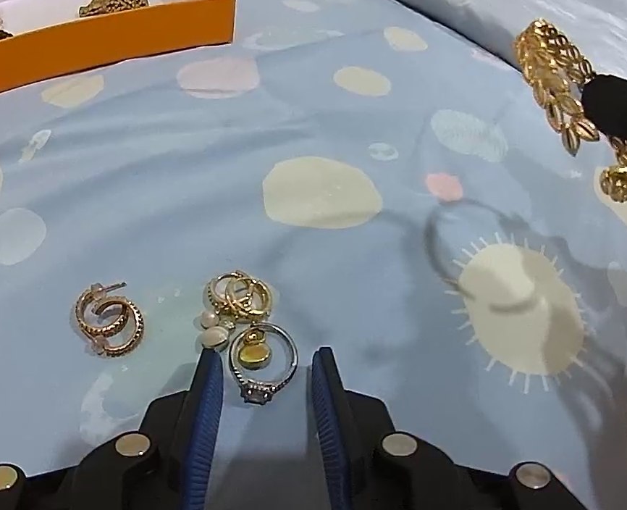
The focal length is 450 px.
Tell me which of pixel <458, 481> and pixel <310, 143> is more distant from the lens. pixel <310, 143>
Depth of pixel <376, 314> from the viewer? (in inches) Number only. 5.8
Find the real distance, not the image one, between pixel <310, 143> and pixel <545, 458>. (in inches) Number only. 6.4
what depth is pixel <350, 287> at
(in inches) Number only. 6.0
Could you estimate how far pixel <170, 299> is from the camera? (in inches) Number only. 5.4
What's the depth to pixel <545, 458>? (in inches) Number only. 4.9
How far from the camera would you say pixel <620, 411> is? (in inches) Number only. 5.4
